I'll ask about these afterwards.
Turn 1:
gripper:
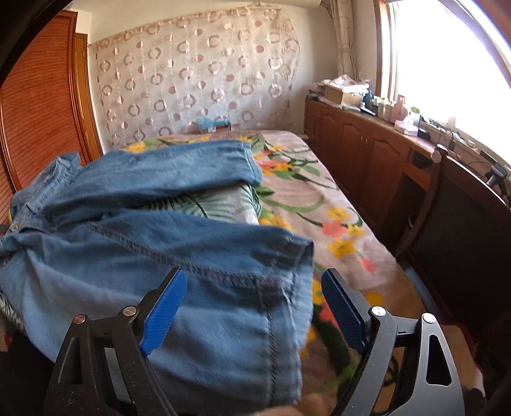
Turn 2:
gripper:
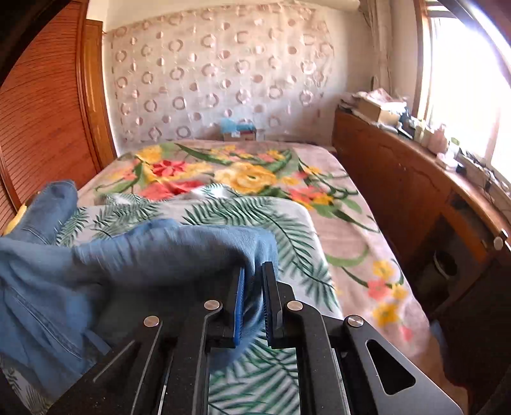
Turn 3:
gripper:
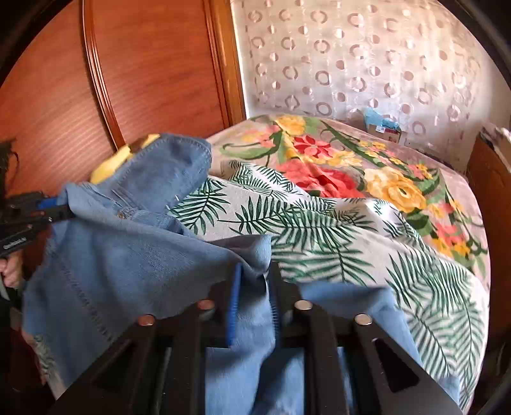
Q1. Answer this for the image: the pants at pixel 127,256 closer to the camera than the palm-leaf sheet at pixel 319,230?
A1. yep

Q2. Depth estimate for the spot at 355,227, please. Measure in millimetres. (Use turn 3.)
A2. 238 mm

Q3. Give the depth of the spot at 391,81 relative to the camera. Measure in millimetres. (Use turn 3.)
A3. 1021 mm

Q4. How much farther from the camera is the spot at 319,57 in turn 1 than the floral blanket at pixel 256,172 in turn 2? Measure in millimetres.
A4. 460 mm

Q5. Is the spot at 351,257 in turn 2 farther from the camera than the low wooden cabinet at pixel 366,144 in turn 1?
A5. nope

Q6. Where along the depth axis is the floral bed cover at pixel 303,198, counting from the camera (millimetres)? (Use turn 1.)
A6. 704 mm

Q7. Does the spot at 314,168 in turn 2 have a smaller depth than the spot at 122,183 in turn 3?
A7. nope

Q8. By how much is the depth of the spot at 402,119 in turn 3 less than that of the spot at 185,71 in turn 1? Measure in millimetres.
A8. 330 mm

